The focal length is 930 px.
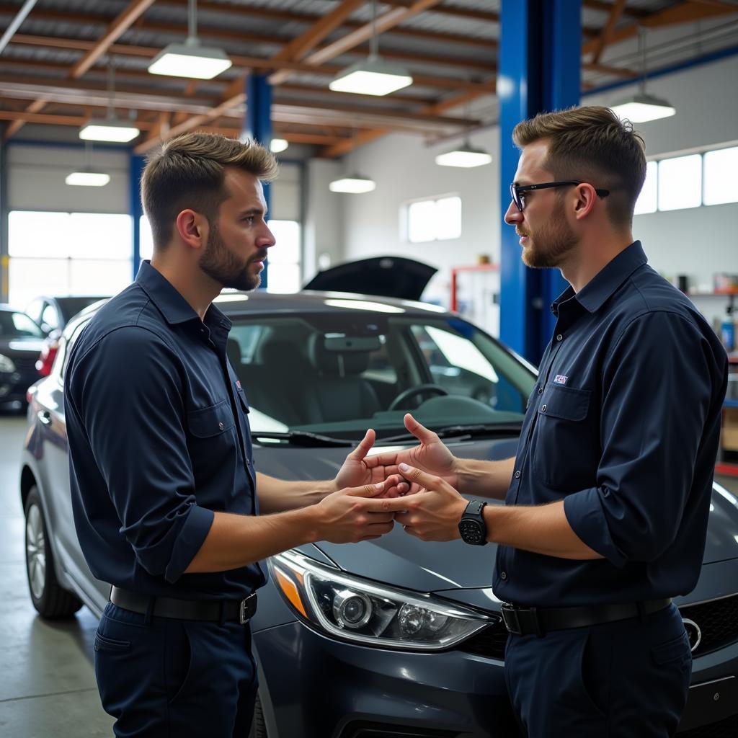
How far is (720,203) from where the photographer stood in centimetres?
1204

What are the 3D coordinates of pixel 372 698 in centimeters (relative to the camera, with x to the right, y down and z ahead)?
(1, 72, 201)

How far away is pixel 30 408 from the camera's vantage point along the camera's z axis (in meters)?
4.19

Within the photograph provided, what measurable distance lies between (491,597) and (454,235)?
16551mm

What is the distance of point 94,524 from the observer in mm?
1727

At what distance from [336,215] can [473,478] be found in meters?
20.9

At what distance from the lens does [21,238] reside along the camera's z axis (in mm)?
20234

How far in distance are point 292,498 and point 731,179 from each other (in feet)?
36.7

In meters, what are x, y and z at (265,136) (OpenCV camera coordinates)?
(-1.42, -3.19, 12.71)

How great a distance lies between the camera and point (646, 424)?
151cm

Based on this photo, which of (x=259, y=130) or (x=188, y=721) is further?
(x=259, y=130)

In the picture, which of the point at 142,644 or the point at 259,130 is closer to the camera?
the point at 142,644

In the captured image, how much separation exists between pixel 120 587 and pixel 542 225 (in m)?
1.04

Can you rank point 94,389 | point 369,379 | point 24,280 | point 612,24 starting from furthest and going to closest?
point 24,280 → point 612,24 → point 369,379 → point 94,389

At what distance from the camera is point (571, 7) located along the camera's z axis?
5676 millimetres

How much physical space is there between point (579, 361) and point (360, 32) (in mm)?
11047

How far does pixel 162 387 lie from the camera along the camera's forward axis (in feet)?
5.25

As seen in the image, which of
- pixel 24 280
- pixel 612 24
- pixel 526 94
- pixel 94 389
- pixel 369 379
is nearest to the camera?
pixel 94 389

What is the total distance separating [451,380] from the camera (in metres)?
3.65

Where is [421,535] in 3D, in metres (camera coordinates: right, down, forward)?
(0.10, 0.33, 1.80)

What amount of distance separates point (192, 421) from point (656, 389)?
2.66 ft

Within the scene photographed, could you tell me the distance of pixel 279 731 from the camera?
213cm
